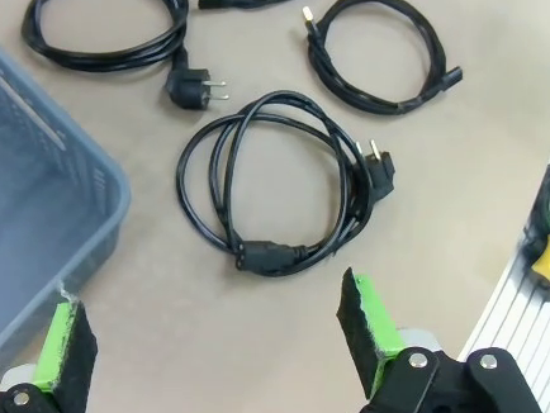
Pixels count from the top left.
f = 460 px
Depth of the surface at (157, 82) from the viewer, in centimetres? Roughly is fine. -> 40 centimeters
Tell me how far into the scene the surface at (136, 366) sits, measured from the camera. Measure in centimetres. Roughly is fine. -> 34 centimeters
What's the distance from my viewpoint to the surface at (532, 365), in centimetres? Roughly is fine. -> 61 centimeters
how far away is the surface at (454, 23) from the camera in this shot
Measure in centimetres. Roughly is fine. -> 53 centimeters
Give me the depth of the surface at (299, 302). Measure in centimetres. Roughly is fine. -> 39 centimeters
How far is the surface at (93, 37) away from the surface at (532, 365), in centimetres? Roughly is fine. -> 74 centimeters
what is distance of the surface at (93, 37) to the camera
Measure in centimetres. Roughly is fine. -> 39 centimeters
